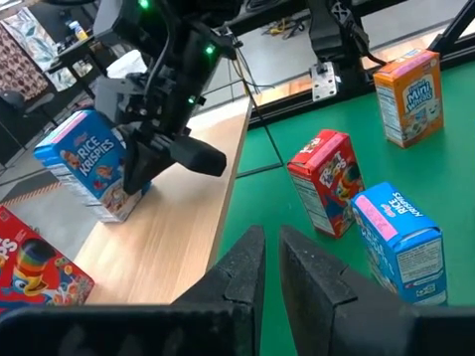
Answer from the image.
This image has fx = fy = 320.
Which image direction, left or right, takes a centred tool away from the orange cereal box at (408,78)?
Left
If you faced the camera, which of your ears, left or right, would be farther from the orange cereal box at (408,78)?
Right
